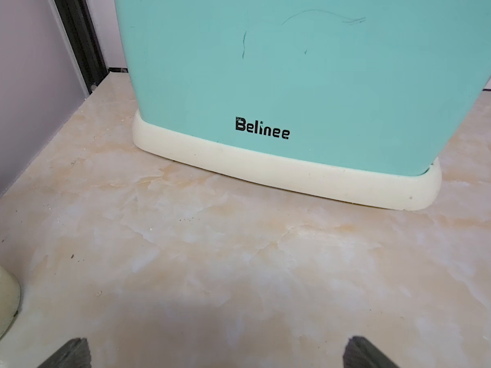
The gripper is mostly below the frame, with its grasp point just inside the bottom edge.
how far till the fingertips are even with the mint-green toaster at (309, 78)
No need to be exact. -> 0.12 m
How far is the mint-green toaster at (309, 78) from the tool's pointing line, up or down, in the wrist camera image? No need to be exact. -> 0.07 m up
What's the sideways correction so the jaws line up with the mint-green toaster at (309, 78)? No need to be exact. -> 0.06 m right
